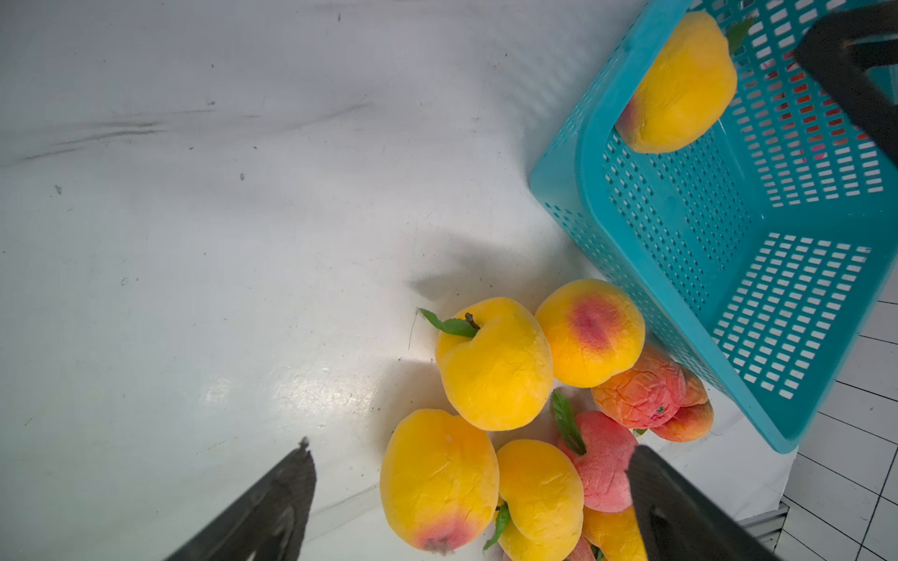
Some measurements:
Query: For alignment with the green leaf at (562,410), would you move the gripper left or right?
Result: Right
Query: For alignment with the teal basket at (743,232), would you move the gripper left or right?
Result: Right
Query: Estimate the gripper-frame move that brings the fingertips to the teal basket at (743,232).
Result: Right by 32.6 cm, down by 2.9 cm and forward by 28.3 cm
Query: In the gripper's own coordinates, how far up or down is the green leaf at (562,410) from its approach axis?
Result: Down by 13.8 cm
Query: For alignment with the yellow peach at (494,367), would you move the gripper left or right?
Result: Right
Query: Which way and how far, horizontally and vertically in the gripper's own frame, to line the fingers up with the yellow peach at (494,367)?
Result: Right by 1.9 cm and down by 3.0 cm
